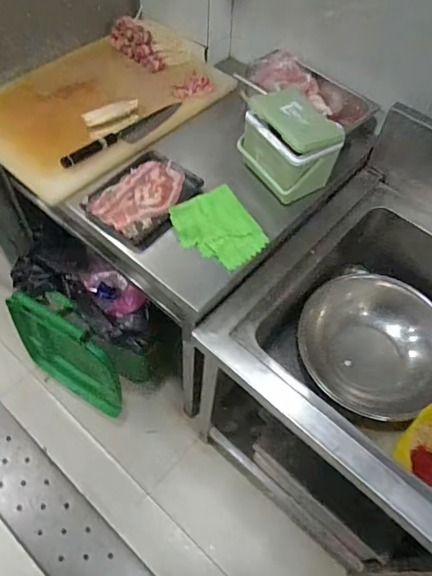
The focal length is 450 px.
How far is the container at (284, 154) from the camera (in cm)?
93.1
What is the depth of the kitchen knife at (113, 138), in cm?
101.7
